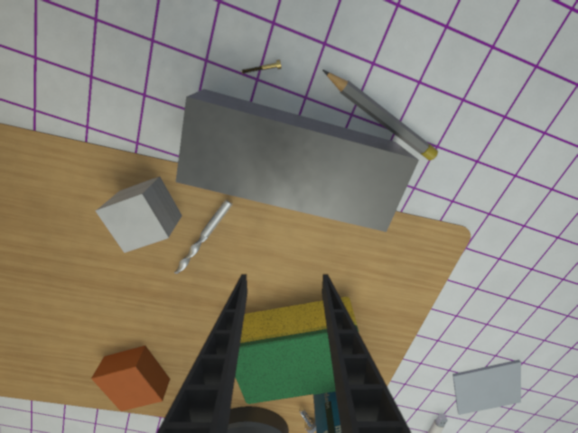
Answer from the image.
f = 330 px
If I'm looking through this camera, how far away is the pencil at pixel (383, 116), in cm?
21.5 centimeters
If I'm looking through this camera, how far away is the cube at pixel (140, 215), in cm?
21.4 centimeters
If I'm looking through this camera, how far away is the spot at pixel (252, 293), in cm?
28.7 centimeters
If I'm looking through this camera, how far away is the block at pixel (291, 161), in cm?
19.1 centimeters
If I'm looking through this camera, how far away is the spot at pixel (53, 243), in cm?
26.1 centimeters
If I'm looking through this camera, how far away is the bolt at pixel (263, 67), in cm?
20.5 centimeters
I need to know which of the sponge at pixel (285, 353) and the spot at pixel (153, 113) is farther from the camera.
the sponge at pixel (285, 353)
